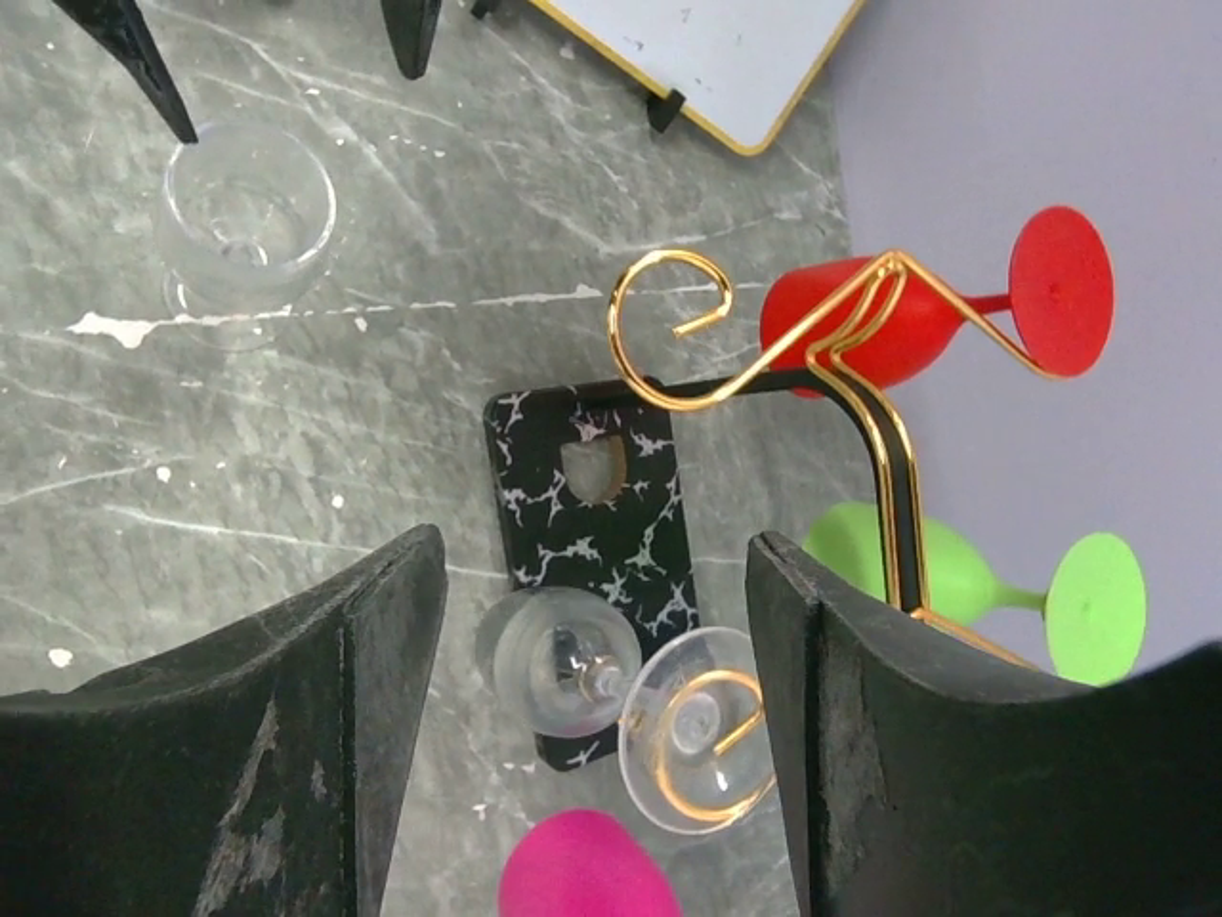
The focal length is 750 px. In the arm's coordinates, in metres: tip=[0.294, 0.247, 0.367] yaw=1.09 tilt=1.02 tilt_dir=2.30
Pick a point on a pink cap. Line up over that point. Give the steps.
Pink cap: at (575, 868)
Going straight down, the gripper lands at: (330, 500)
Offset right in the image: about 0.092 m
Offset up in the image: about -0.176 m
Image right, in the arm's axes = (cos(yaw), sin(yaw)) = (cos(1.09), sin(1.09)) = (0.462, 0.887)
Image up, in the arm's axes = (-sin(yaw), cos(yaw)) = (-0.887, 0.462)
Move = offset right * image right + offset up * image up = 0.092 * (0.462, 0.887) + (-0.176) * (-0.887, 0.462) = (0.199, 0.000) m
New position = tip + move = (0.294, 0.247) + (0.199, 0.000) = (0.493, 0.247) m
Length of the move = sqrt(0.199^2 + 0.000^2) = 0.199 m
Lined up before moving (within 0.02 m)? 0.199 >= 0.02, so no
